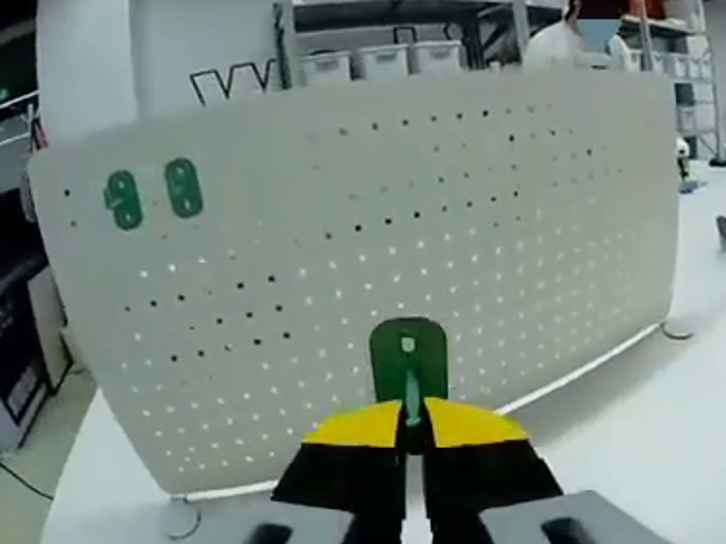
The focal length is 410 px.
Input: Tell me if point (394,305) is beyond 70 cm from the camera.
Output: nope
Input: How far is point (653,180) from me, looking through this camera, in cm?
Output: roughly 41.0 cm
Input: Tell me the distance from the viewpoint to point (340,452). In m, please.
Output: roughly 0.083 m
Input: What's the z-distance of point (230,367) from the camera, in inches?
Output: roughly 13.4 in
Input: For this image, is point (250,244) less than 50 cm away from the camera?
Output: yep
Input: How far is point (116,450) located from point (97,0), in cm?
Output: roughly 261.4 cm
